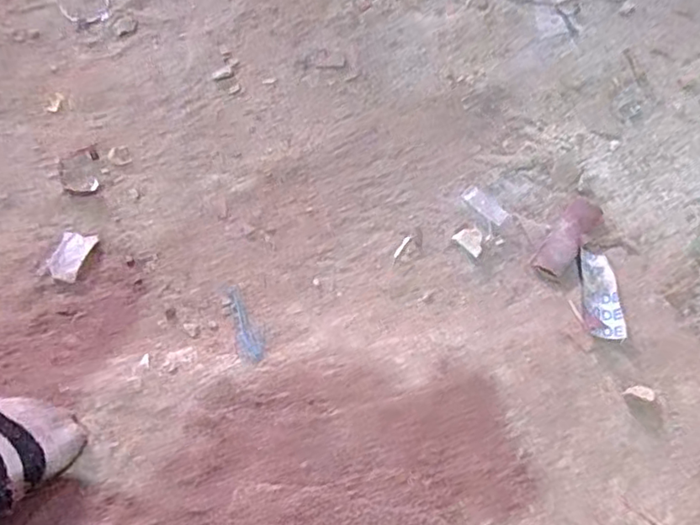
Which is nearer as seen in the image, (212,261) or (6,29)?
(212,261)

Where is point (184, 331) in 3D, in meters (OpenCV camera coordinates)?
(-0.156, 0.066, 0.564)

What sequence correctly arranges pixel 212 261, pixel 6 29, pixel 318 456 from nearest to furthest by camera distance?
pixel 318 456 → pixel 212 261 → pixel 6 29

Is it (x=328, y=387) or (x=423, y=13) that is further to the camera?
(x=423, y=13)

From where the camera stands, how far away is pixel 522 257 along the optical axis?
601mm

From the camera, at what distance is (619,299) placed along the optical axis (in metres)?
0.579

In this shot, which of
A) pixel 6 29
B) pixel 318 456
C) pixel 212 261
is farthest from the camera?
pixel 6 29

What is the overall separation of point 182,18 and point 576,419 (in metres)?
0.608

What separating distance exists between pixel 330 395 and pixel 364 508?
9.8cm

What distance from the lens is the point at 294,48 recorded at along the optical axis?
0.685m

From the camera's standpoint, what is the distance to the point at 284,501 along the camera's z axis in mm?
496

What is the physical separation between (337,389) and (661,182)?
1.368ft

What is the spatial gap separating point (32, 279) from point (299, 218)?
26.3cm

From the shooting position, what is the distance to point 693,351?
0.565 meters

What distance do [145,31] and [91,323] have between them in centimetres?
34.5

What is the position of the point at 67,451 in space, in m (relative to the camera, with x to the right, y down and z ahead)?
(-0.235, 0.157, 0.496)

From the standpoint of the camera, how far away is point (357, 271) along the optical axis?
1.948ft

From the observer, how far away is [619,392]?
0.541 meters

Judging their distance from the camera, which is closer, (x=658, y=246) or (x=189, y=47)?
(x=658, y=246)

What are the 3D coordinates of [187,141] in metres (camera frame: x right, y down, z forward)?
(-0.175, -0.130, 0.641)

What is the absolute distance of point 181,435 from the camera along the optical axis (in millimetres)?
517

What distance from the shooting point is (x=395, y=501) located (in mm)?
500

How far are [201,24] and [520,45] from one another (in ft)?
1.219
